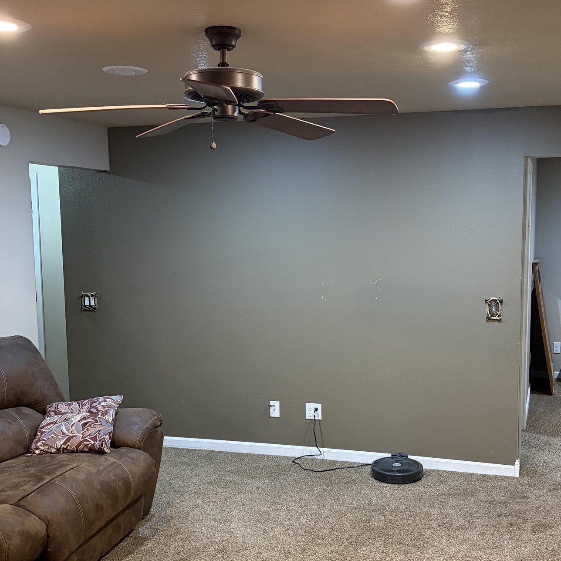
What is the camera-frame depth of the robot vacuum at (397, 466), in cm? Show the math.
Opposite edges: (371, 468), (423, 468)
True size across the line of sight ≈ 33.7 cm
Size in the image = 423 - 371 = 52 px
Focal length ≈ 750 px
Depth = focal length * true size / size in the image = 750 * 33.7 / 52 = 486.1 cm
